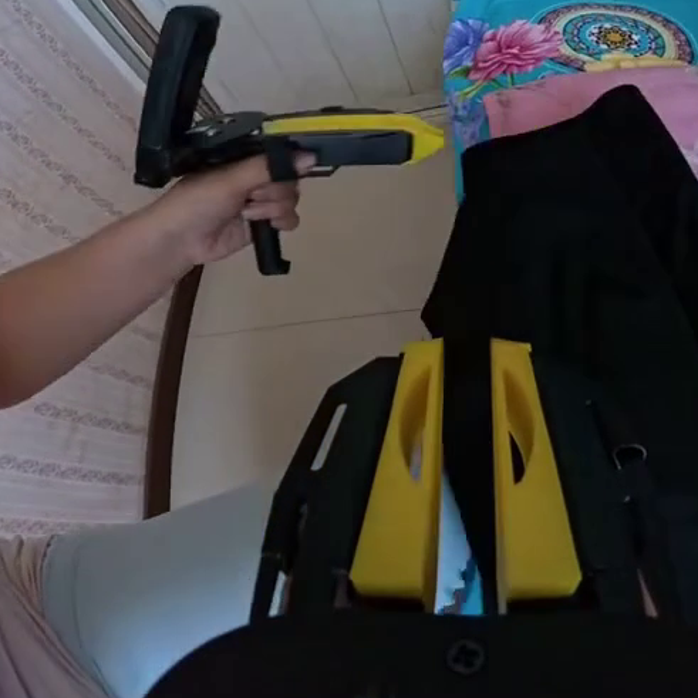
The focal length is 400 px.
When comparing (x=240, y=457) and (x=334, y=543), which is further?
(x=240, y=457)

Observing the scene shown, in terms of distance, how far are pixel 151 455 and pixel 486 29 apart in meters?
1.404

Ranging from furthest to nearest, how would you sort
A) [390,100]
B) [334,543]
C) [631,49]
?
[390,100]
[631,49]
[334,543]

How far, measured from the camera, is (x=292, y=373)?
1150mm

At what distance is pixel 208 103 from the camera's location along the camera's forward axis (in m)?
1.252

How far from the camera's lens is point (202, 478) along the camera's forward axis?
3.996 ft

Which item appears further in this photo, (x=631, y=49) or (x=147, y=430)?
(x=147, y=430)

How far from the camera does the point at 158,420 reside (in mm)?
1284

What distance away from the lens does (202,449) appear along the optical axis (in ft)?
4.081

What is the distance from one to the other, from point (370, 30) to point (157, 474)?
1462 mm

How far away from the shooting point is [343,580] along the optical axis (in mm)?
62

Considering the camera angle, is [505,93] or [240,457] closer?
[505,93]

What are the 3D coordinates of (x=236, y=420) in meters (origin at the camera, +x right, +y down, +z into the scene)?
(-0.346, 0.209, 1.208)

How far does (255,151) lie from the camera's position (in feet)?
0.749

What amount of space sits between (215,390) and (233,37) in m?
1.055

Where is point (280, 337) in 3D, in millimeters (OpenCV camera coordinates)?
(-204, -33, 1200)

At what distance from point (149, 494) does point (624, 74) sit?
60.14 inches

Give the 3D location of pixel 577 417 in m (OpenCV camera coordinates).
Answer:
(0.049, 0.016, 0.077)

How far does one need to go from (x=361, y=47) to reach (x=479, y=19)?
0.659 m

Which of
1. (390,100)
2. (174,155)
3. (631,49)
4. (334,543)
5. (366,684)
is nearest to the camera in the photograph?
(366,684)

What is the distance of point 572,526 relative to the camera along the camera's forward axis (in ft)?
0.193

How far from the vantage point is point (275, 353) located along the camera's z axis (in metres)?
1.202

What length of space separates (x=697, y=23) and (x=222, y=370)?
1.395 metres
